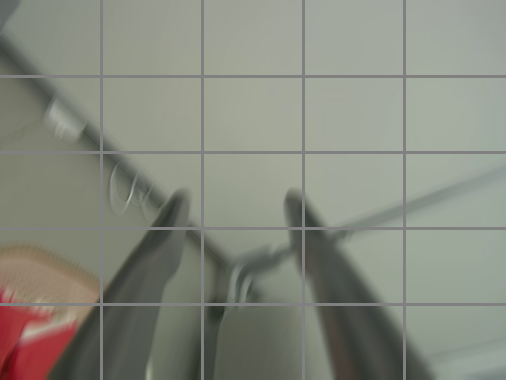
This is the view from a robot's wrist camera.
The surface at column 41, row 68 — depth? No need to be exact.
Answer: 57cm
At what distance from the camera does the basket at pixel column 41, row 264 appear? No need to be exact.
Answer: 37cm
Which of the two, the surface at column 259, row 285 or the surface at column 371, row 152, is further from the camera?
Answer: the surface at column 259, row 285
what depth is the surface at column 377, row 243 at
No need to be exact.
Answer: 90cm
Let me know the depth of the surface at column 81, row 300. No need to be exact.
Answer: 43cm
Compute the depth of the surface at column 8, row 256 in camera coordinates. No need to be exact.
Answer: 33cm
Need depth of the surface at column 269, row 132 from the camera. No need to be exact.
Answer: 66cm
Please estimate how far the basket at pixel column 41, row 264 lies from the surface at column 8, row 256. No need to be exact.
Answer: 5cm
